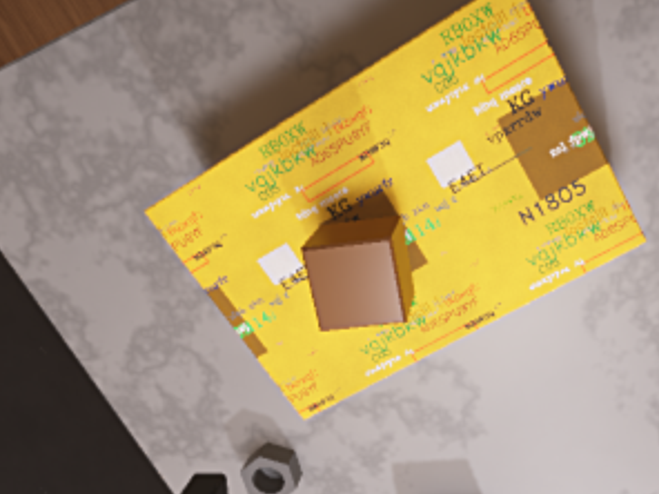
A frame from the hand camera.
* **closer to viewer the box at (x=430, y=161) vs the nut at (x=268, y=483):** The box
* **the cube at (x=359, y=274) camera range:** 27.9 cm
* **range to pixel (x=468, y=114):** 28.7 cm
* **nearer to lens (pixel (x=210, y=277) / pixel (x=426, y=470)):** Pixel (x=210, y=277)
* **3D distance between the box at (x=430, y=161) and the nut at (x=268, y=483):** 26.1 cm
